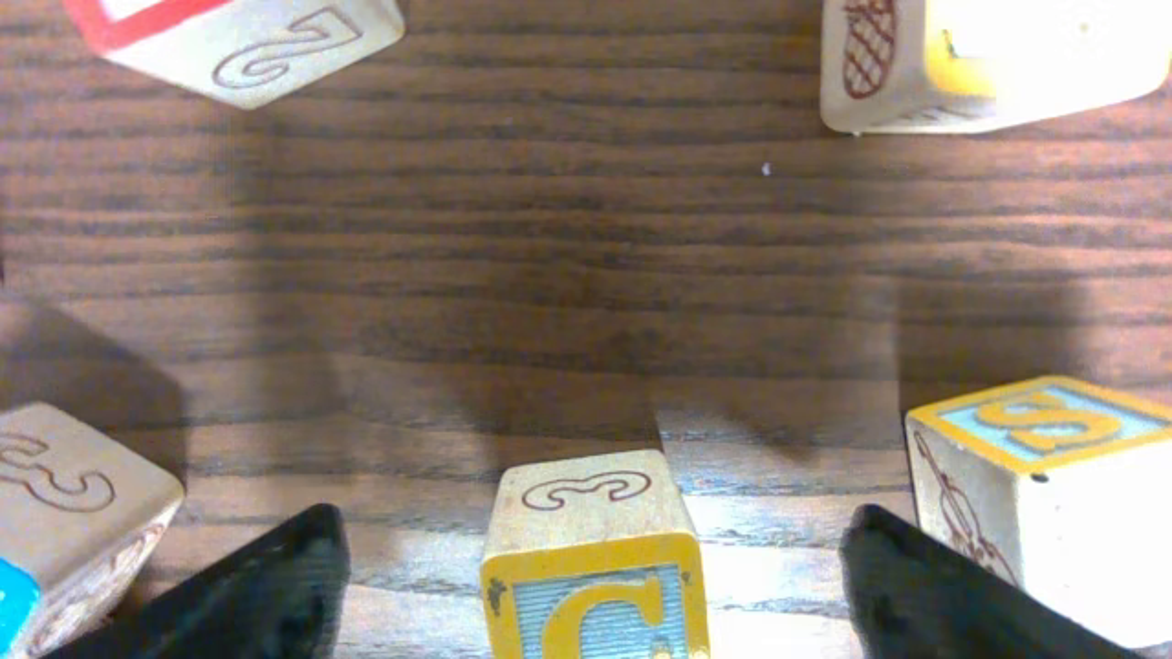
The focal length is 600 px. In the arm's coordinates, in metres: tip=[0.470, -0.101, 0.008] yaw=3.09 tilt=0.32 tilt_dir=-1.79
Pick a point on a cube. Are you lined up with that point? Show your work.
Cube: pixel (592, 577)
Spot straight below the gripper: (584, 540)
Gap right in the picture ~ 0.000 m
Gap up in the picture ~ 0.004 m
Picture right, in the arm's axes = (cos(yaw), sin(yaw)) = (cos(3.09), sin(3.09)) = (-0.999, 0.052)
Picture up, in the arm's axes = (-sin(yaw), cos(yaw)) = (-0.052, -0.999)
Move = gap right * picture right + gap up * picture up = 0.000 * (-0.999, 0.052) + 0.004 * (-0.052, -0.999) = (0.000, -0.004) m
Target = tip + move = (0.470, -0.101) + (0.000, -0.004) = (0.470, -0.105) m
Length of the move = sqrt(0.000**2 + (-0.004)**2) = 0.004 m
Lined up (within 0.02 m)? 0.004 < 0.02, so yes
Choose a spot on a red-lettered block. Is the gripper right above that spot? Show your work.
Red-lettered block: pixel (242, 52)
Spot straight below the gripper: (584, 540)
Gap right in the picture ~ -0.046 m
Gap up in the picture ~ 0.072 m
Picture right, in the arm's axes = (cos(yaw), sin(yaw)) = (cos(3.09), sin(3.09)) = (-0.999, 0.052)
Picture up, in the arm's axes = (-sin(yaw), cos(yaw)) = (-0.052, -0.999)
Move = gap right * picture right + gap up * picture up = -0.046 * (-0.999, 0.052) + 0.072 * (-0.052, -0.999) = (0.042, -0.074) m
Target = tip + move = (0.470, -0.101) + (0.042, -0.074) = (0.512, -0.175) m
Length of the move = sqrt(0.042**2 + (-0.074)**2) = 0.085 m
Lined up (within 0.02 m)? 0.085 >= 0.02, so no
